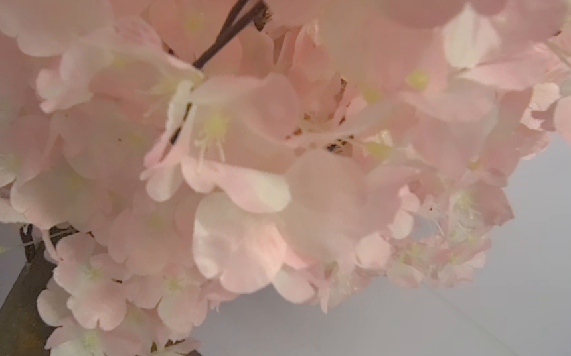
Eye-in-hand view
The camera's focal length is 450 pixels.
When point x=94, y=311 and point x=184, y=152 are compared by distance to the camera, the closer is point x=184, y=152.
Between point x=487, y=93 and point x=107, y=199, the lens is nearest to point x=487, y=93.
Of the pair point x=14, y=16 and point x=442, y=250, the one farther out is point x=442, y=250.
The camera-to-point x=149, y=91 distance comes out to 9.2 centimetres.
